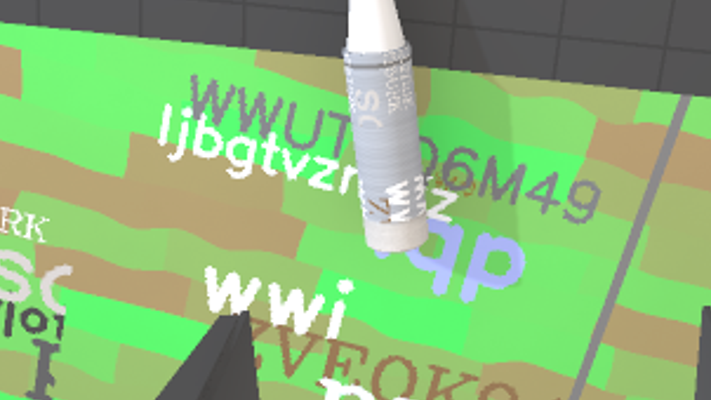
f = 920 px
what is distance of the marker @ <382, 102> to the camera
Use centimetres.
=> approximately 24 cm
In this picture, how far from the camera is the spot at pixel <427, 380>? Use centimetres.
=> approximately 29 cm
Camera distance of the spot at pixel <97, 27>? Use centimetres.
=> approximately 26 cm
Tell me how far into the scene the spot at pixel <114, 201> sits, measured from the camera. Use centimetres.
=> approximately 28 cm
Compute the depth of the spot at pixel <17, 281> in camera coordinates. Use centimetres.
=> approximately 29 cm
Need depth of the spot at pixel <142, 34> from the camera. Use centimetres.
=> approximately 26 cm
